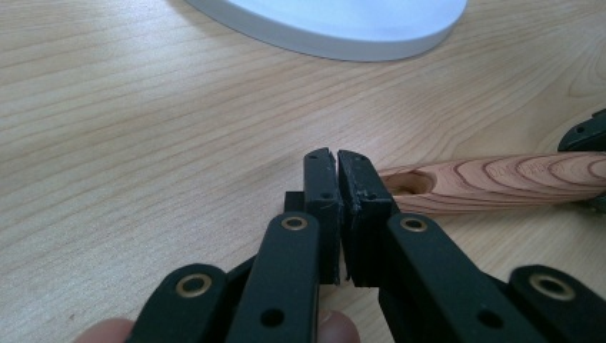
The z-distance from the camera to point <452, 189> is 10.2 centimeters.
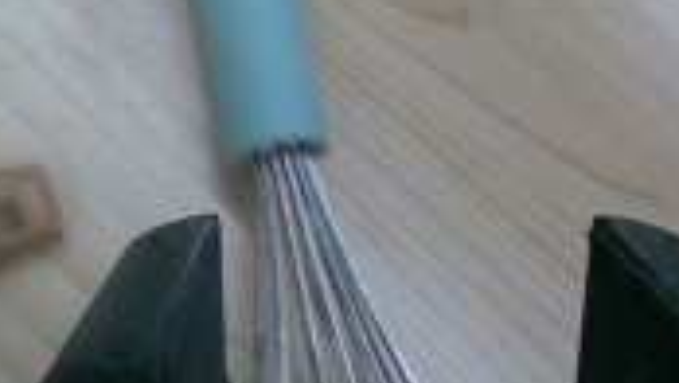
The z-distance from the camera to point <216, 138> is 19.2 centimeters.
